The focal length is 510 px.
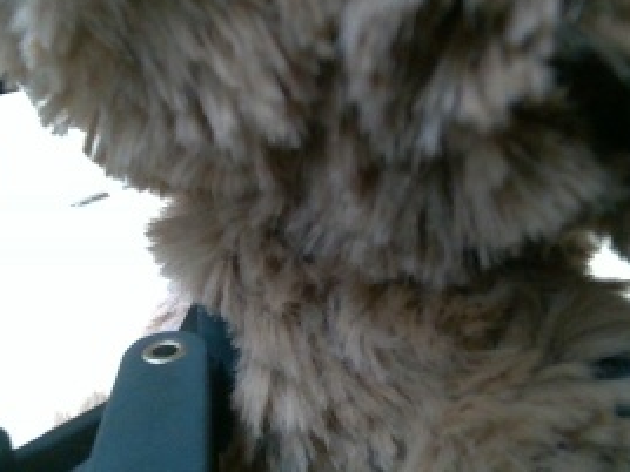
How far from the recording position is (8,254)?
0.36 metres

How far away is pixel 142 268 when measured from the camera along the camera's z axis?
0.35 meters

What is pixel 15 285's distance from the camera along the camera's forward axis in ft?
1.10

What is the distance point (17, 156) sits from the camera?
1.606 feet

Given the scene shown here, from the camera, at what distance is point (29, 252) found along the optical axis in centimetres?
36.5

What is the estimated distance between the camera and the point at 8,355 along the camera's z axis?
0.943 feet

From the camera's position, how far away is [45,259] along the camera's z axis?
0.36 m

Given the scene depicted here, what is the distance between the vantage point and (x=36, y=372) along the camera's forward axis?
278mm

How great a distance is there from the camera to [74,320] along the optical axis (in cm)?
30.9
